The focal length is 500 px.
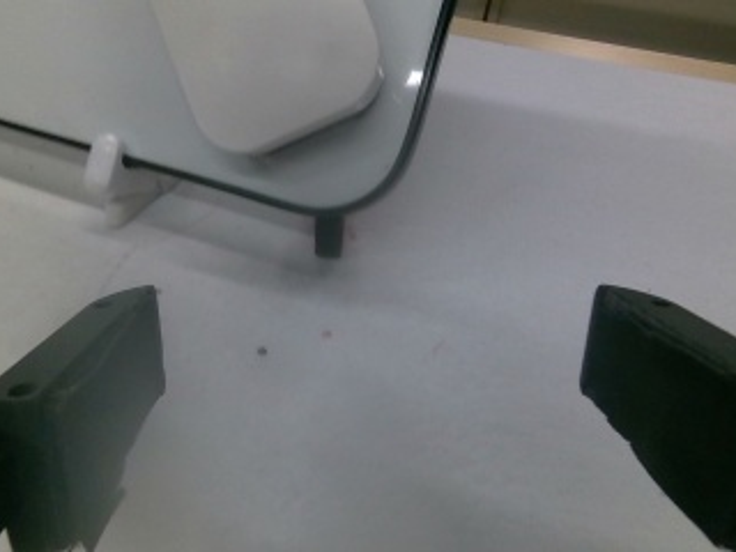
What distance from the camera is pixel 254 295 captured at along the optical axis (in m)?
0.176

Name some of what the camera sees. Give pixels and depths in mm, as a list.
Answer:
- eraser (265, 70): 157 mm

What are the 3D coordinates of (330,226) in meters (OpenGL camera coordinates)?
(-0.014, 0.018, -0.182)

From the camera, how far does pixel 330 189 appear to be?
0.169 metres

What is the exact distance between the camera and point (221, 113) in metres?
0.168

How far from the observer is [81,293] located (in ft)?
0.556

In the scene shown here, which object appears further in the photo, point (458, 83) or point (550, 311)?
point (458, 83)

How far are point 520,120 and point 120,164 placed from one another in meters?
0.201

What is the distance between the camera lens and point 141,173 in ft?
0.620

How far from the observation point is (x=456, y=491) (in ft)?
0.446

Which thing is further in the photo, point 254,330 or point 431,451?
point 254,330

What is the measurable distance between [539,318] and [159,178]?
159 millimetres

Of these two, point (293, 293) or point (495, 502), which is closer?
point (495, 502)

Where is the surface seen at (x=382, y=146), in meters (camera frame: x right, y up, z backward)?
(0.005, 0.043, -0.165)

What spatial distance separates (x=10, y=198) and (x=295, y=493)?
176 mm

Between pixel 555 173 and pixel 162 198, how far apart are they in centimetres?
17.9

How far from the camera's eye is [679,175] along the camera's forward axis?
24.9 cm

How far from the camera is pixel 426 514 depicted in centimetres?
13.1
